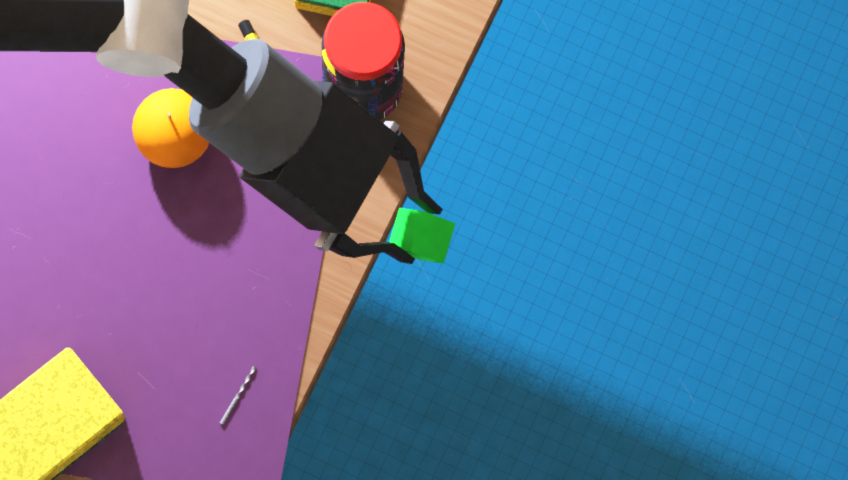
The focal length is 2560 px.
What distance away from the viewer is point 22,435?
1.976 metres

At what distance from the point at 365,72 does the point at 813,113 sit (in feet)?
3.526

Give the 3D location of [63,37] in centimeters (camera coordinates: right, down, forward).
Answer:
(-21.9, -12.3, 155.8)

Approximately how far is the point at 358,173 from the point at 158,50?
169 mm

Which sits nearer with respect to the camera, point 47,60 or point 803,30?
point 47,60

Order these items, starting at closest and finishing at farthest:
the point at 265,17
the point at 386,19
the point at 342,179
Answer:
the point at 342,179
the point at 386,19
the point at 265,17

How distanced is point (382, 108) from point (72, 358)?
0.315 metres

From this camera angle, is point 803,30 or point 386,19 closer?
point 386,19

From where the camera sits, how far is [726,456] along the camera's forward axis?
2.814 meters

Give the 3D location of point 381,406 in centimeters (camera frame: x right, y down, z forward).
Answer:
(-4.7, 18.3, 281.8)

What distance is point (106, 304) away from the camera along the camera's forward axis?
6.676ft

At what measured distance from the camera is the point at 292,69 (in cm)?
162.5

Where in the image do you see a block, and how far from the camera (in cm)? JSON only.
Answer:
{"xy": [422, 235], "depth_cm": 170.2}

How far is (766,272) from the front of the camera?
286.6 cm

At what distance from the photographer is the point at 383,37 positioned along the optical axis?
1962mm

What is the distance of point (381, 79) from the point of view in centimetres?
197.3

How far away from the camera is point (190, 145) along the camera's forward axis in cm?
201.9

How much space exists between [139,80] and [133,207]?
4.20 inches
